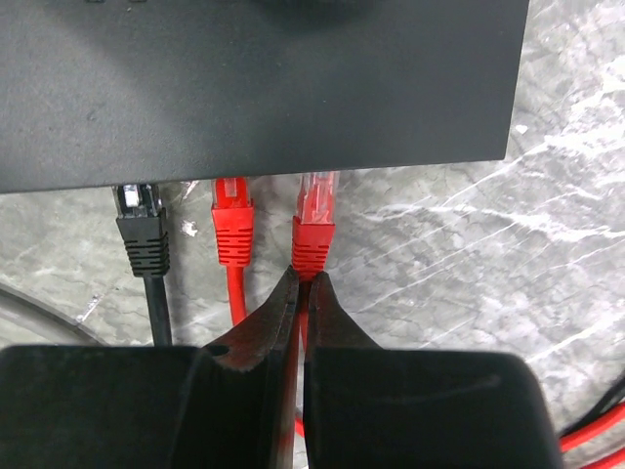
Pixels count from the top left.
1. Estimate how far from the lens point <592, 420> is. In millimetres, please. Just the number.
222
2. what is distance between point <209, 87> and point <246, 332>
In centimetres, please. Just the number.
6.2
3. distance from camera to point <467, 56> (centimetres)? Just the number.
10.4
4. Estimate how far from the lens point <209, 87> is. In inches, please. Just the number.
3.8
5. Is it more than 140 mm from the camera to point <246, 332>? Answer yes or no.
no
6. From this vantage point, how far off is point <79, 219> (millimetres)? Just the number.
131
